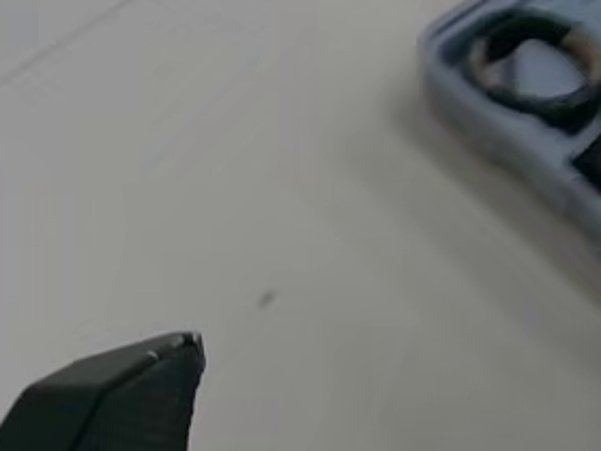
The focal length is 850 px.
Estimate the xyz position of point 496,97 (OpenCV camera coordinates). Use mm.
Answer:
(55, -36, 237)

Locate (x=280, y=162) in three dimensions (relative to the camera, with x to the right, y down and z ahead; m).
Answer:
(-0.006, -0.018, 0.256)

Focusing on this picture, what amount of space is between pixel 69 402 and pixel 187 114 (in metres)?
0.205

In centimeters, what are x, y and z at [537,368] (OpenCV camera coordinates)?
(5.9, 3.6, 20.4)

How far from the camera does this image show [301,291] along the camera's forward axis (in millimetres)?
228

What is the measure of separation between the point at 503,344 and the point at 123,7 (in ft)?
0.594

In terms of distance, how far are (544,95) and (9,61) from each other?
17.5cm

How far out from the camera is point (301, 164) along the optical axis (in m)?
0.254

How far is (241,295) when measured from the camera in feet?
0.752

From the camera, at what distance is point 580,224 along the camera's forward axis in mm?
217

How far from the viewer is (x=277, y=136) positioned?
26.2 cm

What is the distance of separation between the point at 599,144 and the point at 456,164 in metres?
0.043

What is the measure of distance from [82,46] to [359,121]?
101 millimetres

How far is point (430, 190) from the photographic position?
0.241 m

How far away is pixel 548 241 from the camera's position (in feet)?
0.737

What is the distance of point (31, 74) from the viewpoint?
0.956 ft

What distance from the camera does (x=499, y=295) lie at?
0.715 ft
